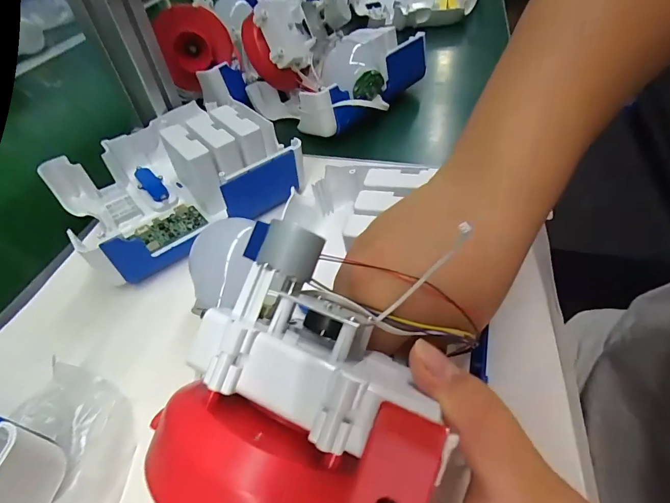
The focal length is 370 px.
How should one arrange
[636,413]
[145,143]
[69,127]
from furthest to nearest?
[69,127], [145,143], [636,413]

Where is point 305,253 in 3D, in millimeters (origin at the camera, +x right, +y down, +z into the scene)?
(-11, 1, 143)

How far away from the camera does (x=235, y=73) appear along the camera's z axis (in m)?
0.440

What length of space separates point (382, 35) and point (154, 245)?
1.095 feet

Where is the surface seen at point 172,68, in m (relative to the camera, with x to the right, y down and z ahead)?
(-0.188, -0.212, 0.431)

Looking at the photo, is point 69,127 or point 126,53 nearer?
point 126,53

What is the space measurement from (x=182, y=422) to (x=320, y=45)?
395 mm

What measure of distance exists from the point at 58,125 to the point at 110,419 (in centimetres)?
86.2

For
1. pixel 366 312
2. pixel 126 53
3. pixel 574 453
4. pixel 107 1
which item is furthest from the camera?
pixel 126 53

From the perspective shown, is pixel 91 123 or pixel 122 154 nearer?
pixel 122 154

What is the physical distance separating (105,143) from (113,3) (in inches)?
4.37

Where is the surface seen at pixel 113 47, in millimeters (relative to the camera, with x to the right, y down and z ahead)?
(-190, -175, 321)

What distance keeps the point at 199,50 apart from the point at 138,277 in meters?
0.309

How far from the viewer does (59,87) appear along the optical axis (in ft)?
2.555

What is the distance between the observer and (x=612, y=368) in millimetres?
259

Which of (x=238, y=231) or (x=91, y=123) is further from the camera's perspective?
(x=91, y=123)

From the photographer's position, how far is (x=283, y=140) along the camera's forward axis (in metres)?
0.455

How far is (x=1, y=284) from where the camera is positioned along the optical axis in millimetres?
618

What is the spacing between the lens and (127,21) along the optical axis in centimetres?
31.5

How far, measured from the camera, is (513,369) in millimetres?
247

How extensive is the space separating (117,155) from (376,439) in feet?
1.177

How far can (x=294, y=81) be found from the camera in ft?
1.358

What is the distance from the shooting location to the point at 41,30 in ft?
2.293
